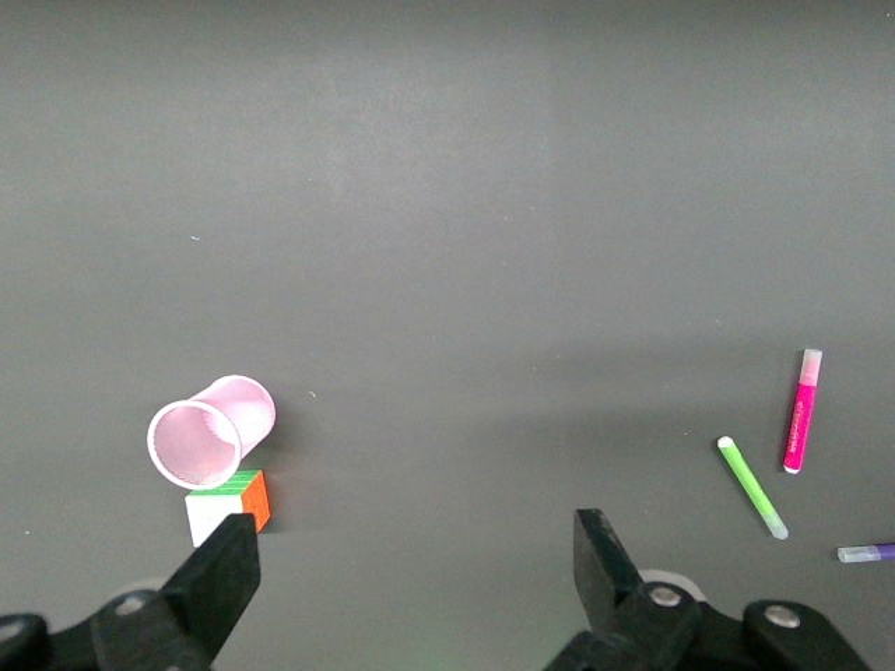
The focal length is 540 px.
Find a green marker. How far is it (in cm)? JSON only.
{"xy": [729, 448], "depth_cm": 55.8}
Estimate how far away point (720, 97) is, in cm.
49.7
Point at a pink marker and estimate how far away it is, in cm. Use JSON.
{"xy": [803, 406], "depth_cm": 54.4}
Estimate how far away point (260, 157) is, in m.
0.537
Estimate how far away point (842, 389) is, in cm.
54.8
